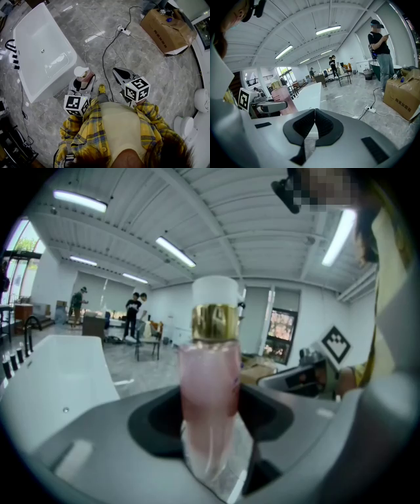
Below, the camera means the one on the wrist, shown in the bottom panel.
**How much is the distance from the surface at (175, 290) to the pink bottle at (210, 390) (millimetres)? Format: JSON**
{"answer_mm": 4992}

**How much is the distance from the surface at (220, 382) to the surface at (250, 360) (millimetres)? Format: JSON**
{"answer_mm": 1883}

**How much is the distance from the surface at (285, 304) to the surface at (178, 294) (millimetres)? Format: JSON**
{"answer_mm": 4070}

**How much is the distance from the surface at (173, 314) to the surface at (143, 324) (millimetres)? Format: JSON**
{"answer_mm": 2275}

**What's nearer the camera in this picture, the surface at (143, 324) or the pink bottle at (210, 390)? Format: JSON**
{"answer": "pink bottle at (210, 390)"}

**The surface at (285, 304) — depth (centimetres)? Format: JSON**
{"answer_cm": 232.7}

